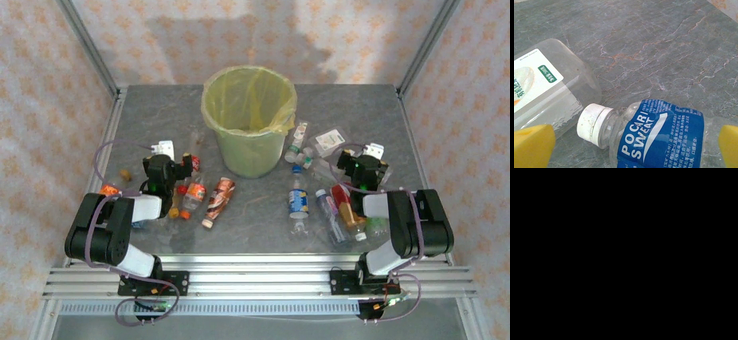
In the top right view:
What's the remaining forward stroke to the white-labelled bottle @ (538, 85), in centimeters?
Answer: Looks like 5.3 cm.
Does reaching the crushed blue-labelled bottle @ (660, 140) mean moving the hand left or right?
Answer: For the crushed blue-labelled bottle @ (660, 140), it's right.
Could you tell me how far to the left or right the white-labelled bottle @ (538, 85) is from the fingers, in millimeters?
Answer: From here, 85 mm to the left.
